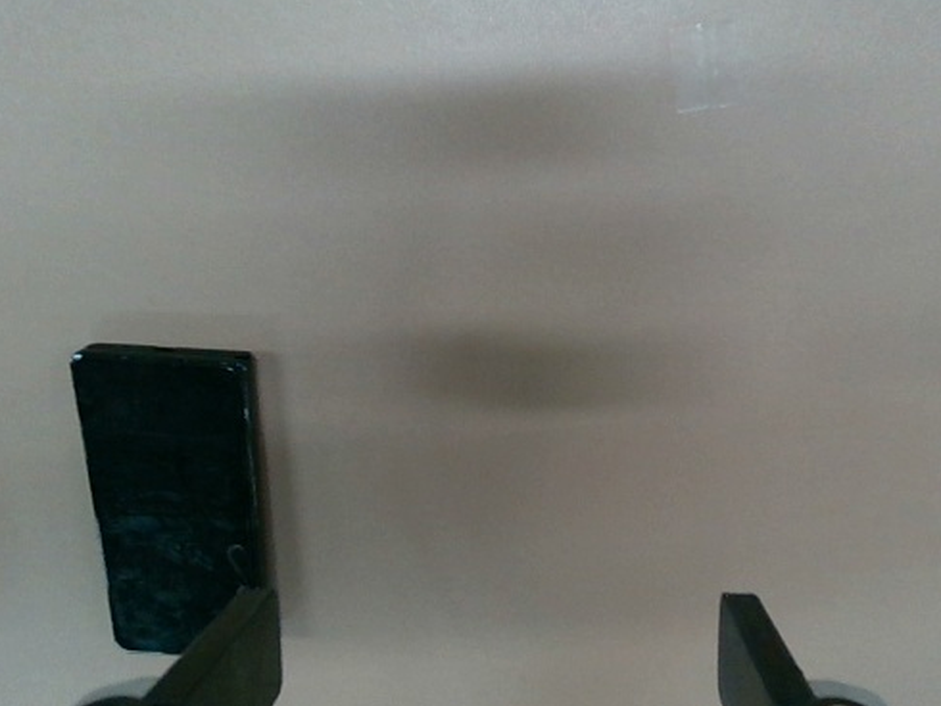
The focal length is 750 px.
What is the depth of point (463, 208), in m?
0.290
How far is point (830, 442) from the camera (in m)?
0.334
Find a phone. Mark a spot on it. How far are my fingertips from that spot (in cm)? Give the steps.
Where the fingertips would meet: at (500, 609), depth ≈ 16.4 cm
Phone: at (168, 415), depth ≈ 30.9 cm
Ahead = object depth - fingertip depth = 30.9 - 16.4 = 14.5 cm
Right of the fingertips ≈ -14.8 cm
Down from the fingertips ≈ -2.6 cm
Straight-line distance = √(ahead² + right² + down²) = √(14.5² + (-14.8)² + (-2.6)²) = 20.9 cm
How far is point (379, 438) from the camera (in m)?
0.328
